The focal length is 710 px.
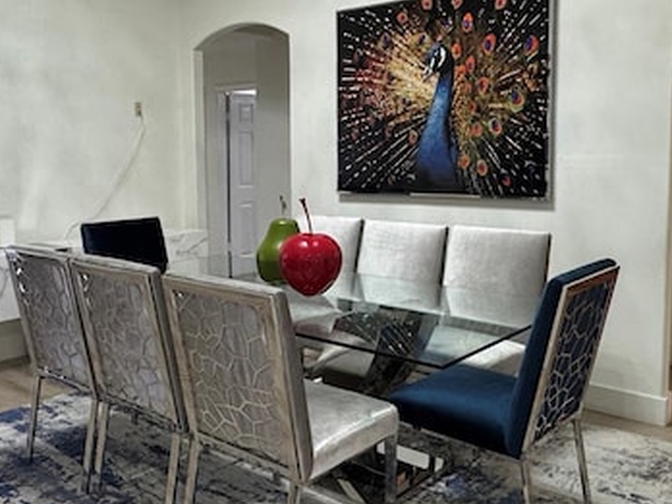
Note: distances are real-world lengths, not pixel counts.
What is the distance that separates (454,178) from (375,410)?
2.02m

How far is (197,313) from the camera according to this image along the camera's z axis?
2183mm

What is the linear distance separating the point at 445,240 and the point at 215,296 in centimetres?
192

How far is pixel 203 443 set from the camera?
2.39m

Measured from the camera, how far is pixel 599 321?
8.11ft

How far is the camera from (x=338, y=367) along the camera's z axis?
10.5 feet

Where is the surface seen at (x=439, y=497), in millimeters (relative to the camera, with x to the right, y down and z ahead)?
(398, 953, 2836)

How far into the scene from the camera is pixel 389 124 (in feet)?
14.3

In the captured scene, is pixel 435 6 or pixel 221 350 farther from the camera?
pixel 435 6

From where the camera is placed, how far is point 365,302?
303 cm

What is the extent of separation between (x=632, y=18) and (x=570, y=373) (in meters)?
1.98

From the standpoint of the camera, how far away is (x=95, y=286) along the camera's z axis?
2.59 m

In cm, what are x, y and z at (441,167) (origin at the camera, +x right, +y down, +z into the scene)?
(61, -50, 418)

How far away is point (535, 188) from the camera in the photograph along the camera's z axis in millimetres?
3846

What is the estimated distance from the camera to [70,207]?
493 cm

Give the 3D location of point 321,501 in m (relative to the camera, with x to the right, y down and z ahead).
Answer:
(-0.06, 0.96, 2.78)

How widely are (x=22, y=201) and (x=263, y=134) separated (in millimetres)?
2674

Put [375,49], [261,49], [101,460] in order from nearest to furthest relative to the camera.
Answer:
[101,460] → [375,49] → [261,49]

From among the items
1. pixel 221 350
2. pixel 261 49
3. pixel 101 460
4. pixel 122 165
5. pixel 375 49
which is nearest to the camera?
pixel 221 350

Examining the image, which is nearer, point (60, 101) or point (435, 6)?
point (435, 6)

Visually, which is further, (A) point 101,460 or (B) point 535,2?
(B) point 535,2

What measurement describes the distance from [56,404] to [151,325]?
5.85 feet

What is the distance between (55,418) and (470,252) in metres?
2.30
